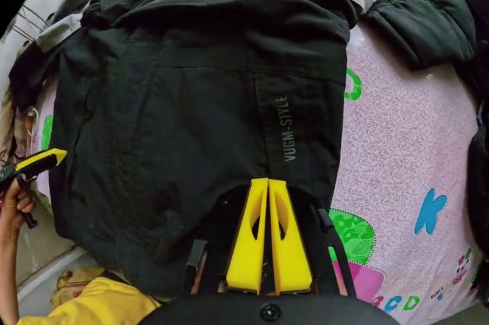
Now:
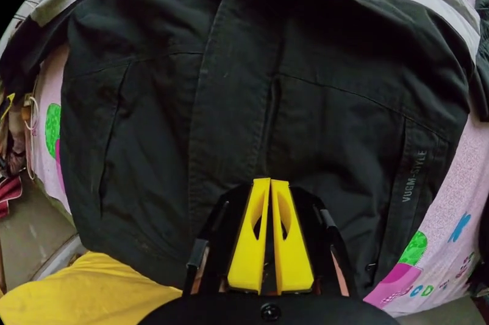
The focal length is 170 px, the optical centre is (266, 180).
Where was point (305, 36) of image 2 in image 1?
[174, 43]
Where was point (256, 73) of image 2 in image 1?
[144, 76]
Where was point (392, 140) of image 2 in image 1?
[245, 95]
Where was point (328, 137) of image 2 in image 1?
[184, 106]
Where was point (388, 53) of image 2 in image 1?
[236, 29]
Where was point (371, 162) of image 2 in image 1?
[225, 120]
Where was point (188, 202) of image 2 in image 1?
[112, 178]
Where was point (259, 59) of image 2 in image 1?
[146, 67]
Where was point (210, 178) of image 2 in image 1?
[120, 153]
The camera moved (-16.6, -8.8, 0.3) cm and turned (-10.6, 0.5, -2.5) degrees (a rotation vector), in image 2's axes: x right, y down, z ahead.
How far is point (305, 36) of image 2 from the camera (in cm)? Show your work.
Match in image 1: (174, 43)
Lens distortion: too large to triangulate
Depth ≈ 13.5 cm
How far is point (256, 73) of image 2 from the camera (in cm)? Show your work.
Match in image 1: (144, 76)
Lens distortion: too large to triangulate
Depth ≈ 15.0 cm
